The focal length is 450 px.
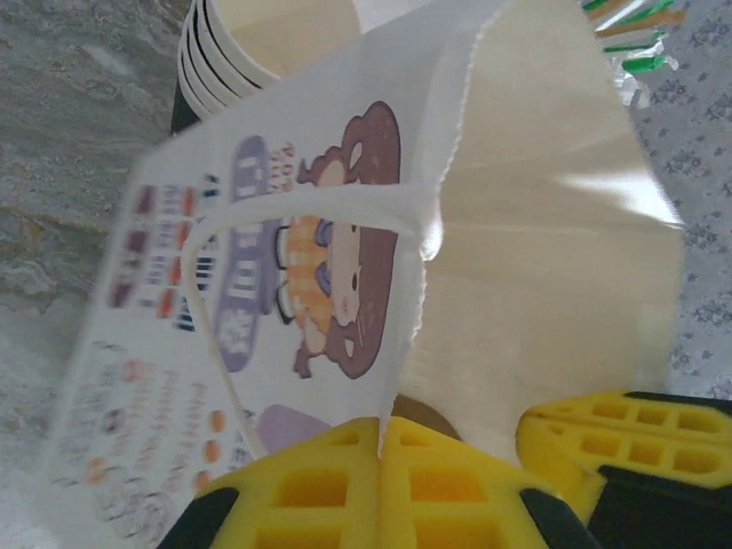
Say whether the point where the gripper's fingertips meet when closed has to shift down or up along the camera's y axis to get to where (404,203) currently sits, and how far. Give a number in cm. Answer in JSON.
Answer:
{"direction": "up", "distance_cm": 4.8}

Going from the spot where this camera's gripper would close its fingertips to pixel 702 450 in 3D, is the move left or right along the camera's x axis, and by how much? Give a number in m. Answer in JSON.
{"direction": "right", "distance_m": 0.089}

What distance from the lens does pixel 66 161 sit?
32.2 cm

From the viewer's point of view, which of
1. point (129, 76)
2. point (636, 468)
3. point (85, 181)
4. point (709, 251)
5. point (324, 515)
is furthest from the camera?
point (709, 251)

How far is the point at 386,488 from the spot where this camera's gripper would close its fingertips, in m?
0.030

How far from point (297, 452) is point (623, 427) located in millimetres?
112

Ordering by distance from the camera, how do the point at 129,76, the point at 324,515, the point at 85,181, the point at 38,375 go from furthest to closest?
the point at 129,76, the point at 85,181, the point at 38,375, the point at 324,515

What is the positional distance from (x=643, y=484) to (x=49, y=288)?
35.1 cm

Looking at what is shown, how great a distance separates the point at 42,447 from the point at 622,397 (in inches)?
13.28

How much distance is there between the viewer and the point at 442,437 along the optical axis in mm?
79

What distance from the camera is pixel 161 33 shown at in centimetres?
37.5

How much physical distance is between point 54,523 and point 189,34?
0.311m

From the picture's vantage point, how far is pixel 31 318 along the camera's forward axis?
0.297 metres

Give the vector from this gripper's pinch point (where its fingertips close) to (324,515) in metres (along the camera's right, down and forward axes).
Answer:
(-0.007, -0.004, -0.035)

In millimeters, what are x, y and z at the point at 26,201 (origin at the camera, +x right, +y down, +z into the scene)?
(-237, -50, 305)

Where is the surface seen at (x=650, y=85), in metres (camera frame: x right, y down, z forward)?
(0.450, -0.307, 0.717)

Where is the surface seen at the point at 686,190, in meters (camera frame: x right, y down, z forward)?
(0.480, -0.129, 0.676)

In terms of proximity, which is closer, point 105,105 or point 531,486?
point 531,486

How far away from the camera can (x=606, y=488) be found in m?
0.119

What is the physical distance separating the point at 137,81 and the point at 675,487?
418 millimetres

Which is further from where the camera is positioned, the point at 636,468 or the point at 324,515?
the point at 636,468

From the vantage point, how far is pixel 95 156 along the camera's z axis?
0.333 meters

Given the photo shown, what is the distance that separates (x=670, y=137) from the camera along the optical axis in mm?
694

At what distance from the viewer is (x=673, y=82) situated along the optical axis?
0.690 metres

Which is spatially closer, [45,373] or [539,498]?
[539,498]

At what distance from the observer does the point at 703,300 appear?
65.9 centimetres

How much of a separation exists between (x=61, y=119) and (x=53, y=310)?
14.0 cm
